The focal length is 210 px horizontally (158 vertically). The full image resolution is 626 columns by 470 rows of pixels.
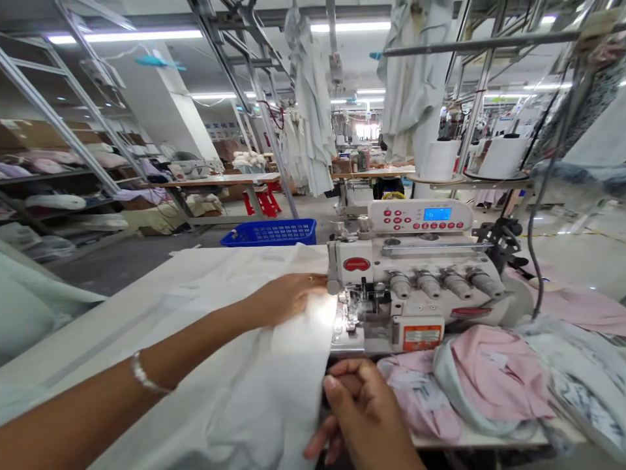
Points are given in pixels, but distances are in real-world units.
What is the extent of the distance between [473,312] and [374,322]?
14.6cm

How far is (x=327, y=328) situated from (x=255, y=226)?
6.909ft

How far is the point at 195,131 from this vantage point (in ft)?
13.540

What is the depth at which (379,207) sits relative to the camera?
0.946 ft

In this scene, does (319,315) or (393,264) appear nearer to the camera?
(393,264)

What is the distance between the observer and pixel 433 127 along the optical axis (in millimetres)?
706

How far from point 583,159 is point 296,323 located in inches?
22.27

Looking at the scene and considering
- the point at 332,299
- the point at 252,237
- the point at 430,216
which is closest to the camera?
the point at 430,216

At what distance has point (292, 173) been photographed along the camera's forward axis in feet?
9.414

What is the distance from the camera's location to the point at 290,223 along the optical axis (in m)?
2.160

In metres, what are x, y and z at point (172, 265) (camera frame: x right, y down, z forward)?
(-0.408, 0.120, 0.735)

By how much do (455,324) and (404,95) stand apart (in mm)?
1005

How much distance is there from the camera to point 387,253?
263 mm

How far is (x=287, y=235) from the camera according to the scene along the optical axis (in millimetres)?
2288

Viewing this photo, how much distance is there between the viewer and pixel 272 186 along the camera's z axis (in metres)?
5.045

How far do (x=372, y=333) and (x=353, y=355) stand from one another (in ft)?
0.161

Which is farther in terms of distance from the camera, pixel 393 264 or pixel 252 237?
pixel 252 237

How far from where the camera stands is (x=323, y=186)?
152.9 cm

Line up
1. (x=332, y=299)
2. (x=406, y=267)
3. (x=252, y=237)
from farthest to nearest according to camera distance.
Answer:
1. (x=252, y=237)
2. (x=332, y=299)
3. (x=406, y=267)

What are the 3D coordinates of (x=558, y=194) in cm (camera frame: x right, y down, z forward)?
(45.6, -10.2, 29.9)

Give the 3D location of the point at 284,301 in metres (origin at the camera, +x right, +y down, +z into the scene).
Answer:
(-0.034, 0.110, 0.276)

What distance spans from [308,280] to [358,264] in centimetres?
10.0
